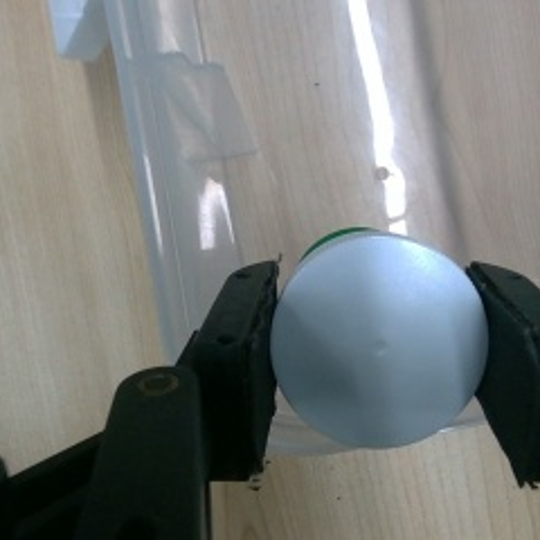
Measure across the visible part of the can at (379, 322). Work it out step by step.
Physical size: about 3.9 cm
Endpoints: (379, 232), (379, 448)
Size in the image = 448 - 232 = 216 px
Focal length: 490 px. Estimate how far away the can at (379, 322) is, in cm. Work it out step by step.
Distance from the camera = focal length * physical size / size in the image = 490 * 3.9 / 216 = 8.8 cm
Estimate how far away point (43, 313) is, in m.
0.215
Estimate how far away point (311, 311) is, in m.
0.087
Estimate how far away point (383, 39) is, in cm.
21.7
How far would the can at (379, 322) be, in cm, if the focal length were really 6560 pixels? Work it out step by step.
Distance from the camera = focal length * physical size / size in the image = 6560 * 3.9 / 216 = 118.4 cm
